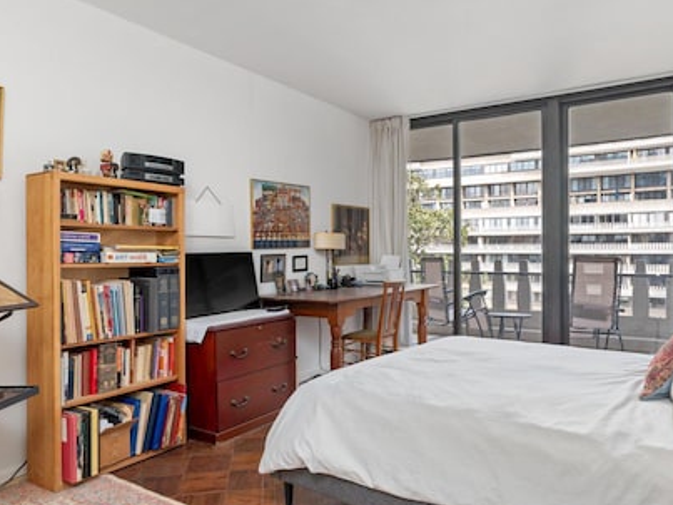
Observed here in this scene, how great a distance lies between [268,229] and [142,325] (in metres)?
1.53

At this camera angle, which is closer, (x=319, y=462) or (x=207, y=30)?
(x=319, y=462)

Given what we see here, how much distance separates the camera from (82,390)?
9.16 feet

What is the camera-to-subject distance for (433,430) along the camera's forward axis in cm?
182

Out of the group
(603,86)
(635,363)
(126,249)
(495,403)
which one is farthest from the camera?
(603,86)

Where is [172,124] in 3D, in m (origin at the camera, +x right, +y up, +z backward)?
(-1.11, 0.87, -3.60)

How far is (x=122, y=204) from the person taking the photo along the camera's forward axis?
10.0 feet

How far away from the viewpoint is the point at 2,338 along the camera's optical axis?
107 inches

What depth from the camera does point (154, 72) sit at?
347 centimetres

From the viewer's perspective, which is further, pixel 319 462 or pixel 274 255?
pixel 274 255

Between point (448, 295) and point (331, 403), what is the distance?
351cm

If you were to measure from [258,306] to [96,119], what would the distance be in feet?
5.69

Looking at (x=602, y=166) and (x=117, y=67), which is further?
(x=602, y=166)

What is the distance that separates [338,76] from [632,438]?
3532 millimetres

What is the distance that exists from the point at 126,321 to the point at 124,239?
1.90ft

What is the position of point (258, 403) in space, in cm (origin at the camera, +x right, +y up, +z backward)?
(-51, -100, -350)

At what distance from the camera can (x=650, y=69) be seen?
3963mm

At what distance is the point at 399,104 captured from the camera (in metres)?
5.05

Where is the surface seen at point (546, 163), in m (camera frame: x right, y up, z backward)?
(1.98, 0.84, -4.74)

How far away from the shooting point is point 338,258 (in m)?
5.14

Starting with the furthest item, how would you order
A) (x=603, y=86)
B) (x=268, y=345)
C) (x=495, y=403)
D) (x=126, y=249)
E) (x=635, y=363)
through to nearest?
(x=603, y=86)
(x=268, y=345)
(x=126, y=249)
(x=635, y=363)
(x=495, y=403)

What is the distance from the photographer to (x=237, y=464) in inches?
115

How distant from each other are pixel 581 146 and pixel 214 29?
3.33 meters
